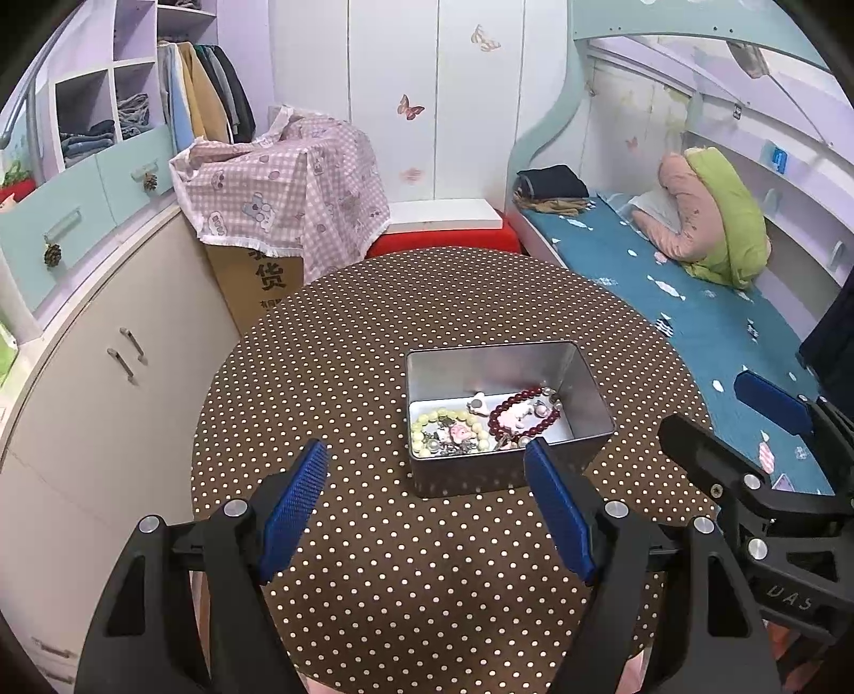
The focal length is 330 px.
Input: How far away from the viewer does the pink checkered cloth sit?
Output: 30.5 inches
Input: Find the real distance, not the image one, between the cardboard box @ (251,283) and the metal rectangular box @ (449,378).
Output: 39.5 inches
